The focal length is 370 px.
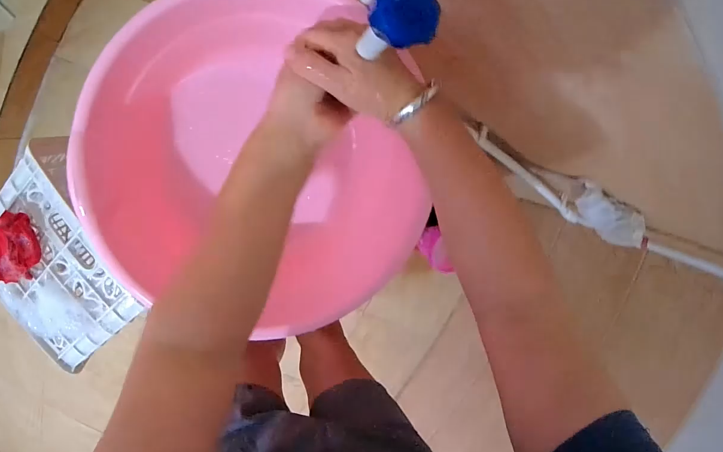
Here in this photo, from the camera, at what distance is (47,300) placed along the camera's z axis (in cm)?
43.1

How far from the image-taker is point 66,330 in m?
0.45

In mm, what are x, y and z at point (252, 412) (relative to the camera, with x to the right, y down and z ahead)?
(-150, 273, 467)

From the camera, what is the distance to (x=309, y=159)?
279 mm

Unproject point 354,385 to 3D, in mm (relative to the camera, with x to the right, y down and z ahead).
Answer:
(-6, 265, 572)

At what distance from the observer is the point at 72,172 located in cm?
28.6

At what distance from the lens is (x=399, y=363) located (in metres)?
1.28

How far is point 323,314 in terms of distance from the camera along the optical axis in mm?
431

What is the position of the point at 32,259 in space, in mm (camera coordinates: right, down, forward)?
(-493, 57, 389)

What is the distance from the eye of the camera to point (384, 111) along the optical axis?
0.888 feet

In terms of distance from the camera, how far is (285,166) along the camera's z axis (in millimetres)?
263

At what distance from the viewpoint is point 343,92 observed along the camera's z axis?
261mm
